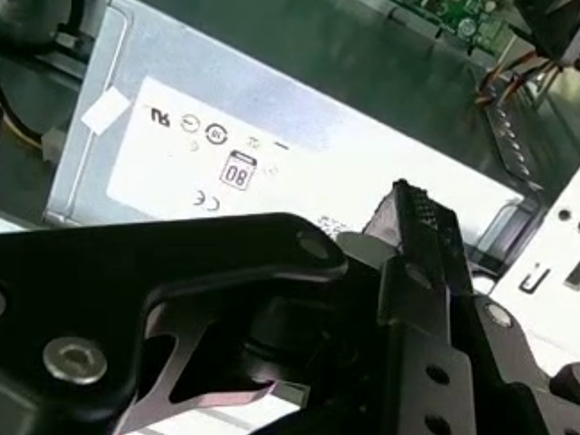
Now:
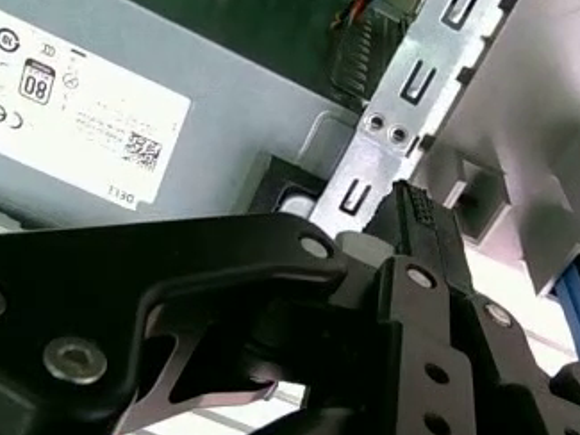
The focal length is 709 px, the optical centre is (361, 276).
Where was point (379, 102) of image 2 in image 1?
[568, 197]
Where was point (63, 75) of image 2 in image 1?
[264, 165]
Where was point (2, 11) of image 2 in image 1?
[215, 109]
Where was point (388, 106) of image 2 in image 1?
[577, 200]
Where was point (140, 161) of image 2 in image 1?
hidden
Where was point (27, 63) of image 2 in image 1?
[232, 154]
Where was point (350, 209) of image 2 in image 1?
[528, 289]
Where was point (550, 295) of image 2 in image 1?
out of view
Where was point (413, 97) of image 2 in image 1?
out of view
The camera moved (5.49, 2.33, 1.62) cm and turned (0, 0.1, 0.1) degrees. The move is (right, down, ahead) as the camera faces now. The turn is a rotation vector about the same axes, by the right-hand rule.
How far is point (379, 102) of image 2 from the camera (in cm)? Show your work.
Same point in image 1: (568, 197)
Lens distortion: small
Without the rotation = (568, 197) rotated by (0, -0.1, -0.1) degrees = (567, 197)
Parallax in x = 567 - 379 = 188 px
Pixels from centre = 567 - 361 = 206 px
Depth = (focal length × move right - pixels from centre × move ahead) / parallax = (709 × 5.49 - 206 × 1.62) / 188 = (3892.41 - 333.72) / 188 = 3558.69 / 188 = 18.9 cm
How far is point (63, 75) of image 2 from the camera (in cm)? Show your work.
Same point in image 1: (264, 165)
Lens distortion: small
Without the rotation = (264, 165) rotated by (0, -0.1, -0.1) degrees = (263, 165)
Parallax in x = 263 - 63 = 200 px
Pixels from centre = 263 - 361 = -98 px
Depth = (focal length × move right - pixels from centre × move ahead) / parallax = (709 × 5.49 - (-98) × 1.62) / 200 = (3892.41 - (-158.76)) / 200 = 4051.17 / 200 = 20.3 cm
